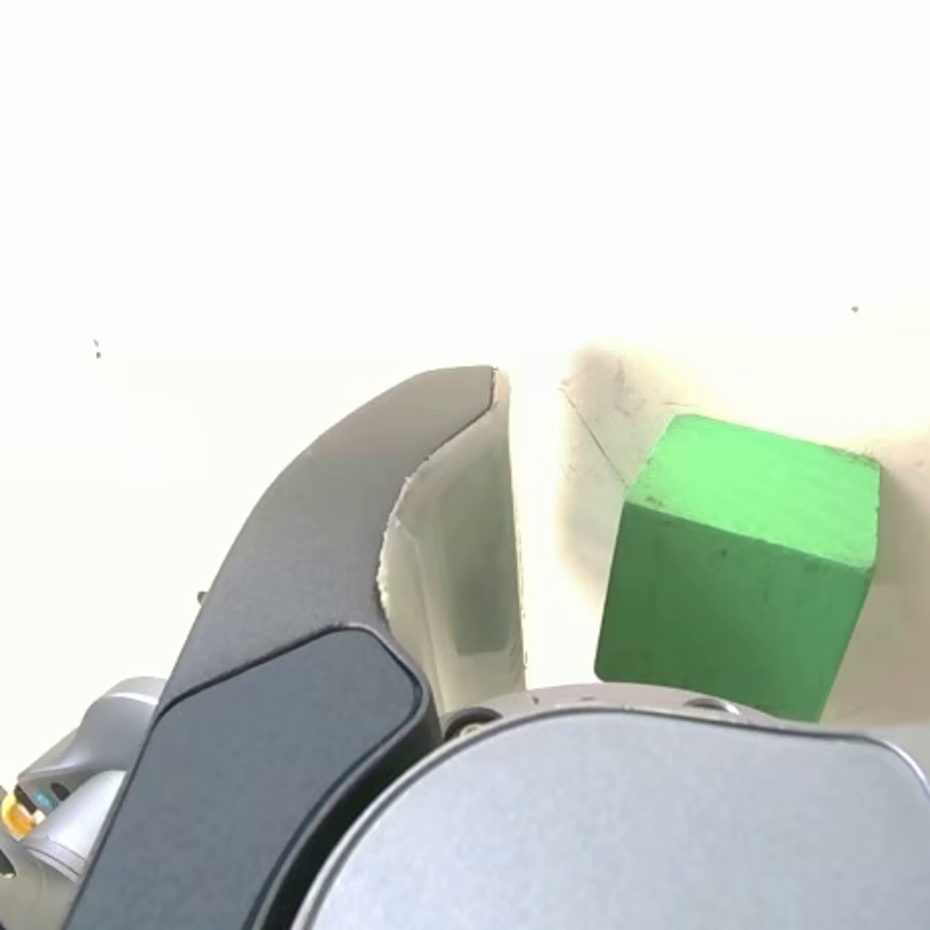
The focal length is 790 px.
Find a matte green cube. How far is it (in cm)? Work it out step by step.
Pixel: (743, 558)
Edges: (618, 541), (866, 593)
Apparent span = sqrt((866 - 618)^2 + (593 - 541)^2) = 253 px
Physical span: about 3.9 cm
Depth = focal length * physical span / apparent span = 790 * 3.9 / 253 = 12.2 cm
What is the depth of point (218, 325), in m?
0.204
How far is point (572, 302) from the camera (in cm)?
16.1
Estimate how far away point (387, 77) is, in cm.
15.8
